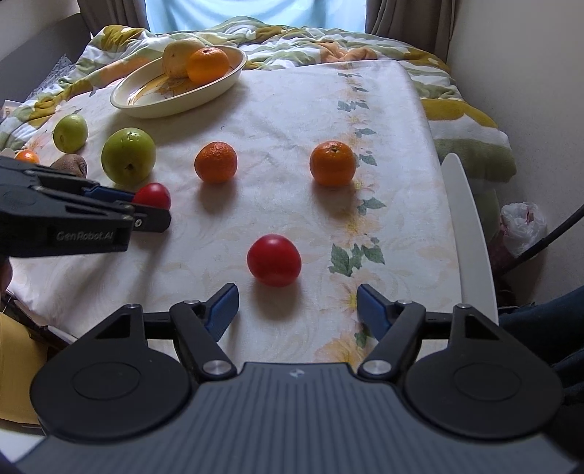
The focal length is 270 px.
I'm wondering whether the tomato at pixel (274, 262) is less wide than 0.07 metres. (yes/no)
yes

